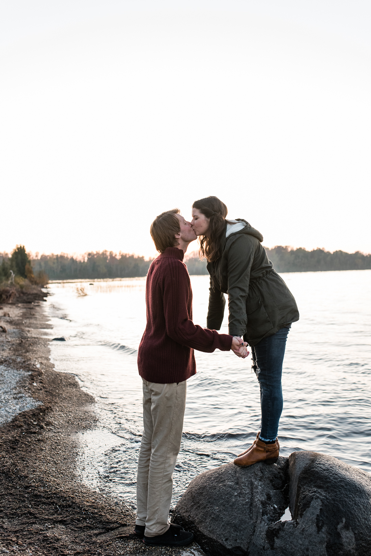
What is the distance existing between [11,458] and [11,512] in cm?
120

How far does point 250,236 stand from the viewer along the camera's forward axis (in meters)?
3.08

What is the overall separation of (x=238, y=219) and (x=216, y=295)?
2.57ft

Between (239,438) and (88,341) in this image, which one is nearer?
(239,438)

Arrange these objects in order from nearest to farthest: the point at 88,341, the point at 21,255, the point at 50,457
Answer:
the point at 50,457 < the point at 88,341 < the point at 21,255

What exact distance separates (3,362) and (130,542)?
7720 millimetres

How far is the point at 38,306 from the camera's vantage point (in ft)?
108

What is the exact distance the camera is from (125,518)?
11.5ft

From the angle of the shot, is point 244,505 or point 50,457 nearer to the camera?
point 244,505

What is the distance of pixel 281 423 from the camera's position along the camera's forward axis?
699 centimetres

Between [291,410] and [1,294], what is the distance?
26433mm

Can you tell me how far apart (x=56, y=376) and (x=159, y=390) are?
7.05 metres

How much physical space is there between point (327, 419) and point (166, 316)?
590 centimetres

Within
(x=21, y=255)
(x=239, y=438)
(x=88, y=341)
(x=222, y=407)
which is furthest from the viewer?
(x=21, y=255)

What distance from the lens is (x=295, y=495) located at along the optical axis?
3.06m

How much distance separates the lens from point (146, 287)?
297 centimetres

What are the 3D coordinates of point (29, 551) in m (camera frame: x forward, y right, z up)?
(2.89, -1.18, -2.07)

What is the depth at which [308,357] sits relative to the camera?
535 inches

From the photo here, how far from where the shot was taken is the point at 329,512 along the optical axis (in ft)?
9.28

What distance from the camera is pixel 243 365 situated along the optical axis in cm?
1261

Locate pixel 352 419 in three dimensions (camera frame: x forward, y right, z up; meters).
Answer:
(7.22, 3.15, -2.67)

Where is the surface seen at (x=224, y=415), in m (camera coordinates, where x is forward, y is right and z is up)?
(7.37, 0.75, -2.65)

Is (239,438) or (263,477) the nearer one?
(263,477)
